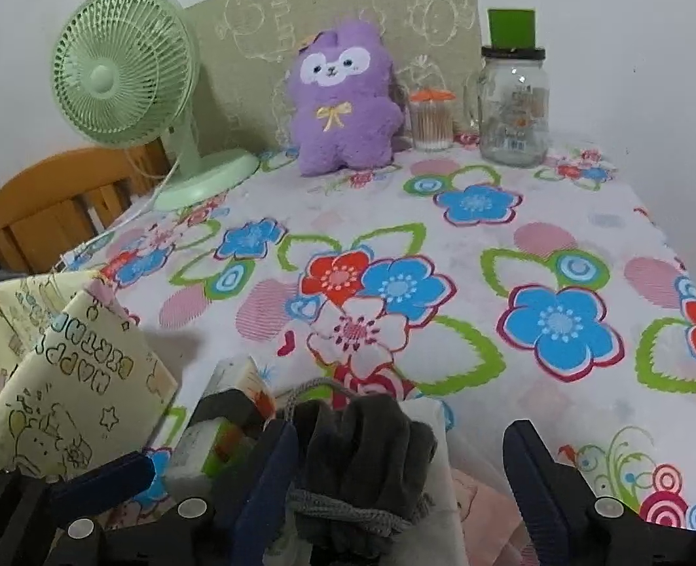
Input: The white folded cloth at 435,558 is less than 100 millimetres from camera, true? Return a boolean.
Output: false
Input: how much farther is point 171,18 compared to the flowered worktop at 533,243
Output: 52 millimetres
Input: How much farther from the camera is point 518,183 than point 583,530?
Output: 333 millimetres
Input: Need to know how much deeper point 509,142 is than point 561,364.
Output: 207 millimetres
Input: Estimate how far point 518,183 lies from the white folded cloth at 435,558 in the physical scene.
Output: 371 millimetres
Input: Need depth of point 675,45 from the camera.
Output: 360 millimetres
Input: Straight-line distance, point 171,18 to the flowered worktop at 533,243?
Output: 446 millimetres
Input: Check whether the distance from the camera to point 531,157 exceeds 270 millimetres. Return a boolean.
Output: true
